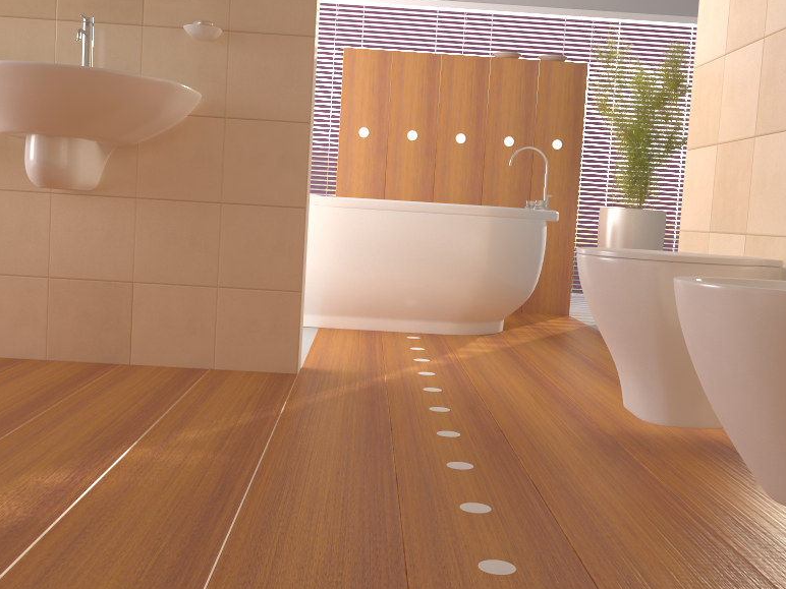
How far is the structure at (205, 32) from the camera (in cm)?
276.6
